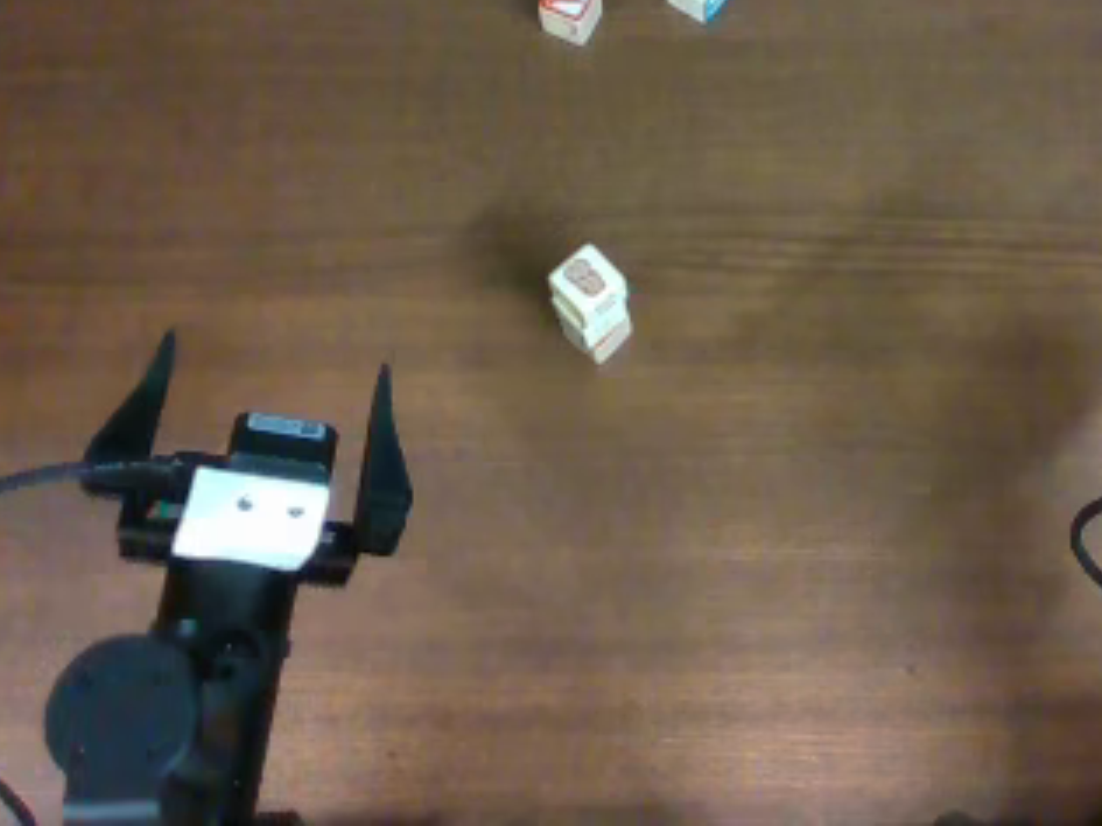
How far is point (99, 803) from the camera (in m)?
0.57
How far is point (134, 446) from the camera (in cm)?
68.9
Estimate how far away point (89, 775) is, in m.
0.58
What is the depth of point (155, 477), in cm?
68.4
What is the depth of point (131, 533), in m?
0.69
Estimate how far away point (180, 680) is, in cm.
59.4
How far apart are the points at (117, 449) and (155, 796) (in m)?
0.16
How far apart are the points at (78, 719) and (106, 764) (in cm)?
2.1
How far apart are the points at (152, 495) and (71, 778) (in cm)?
13.2
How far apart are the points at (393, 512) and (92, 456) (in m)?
0.13
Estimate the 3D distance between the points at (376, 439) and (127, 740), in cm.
18.1
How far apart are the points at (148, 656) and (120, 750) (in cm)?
3.4
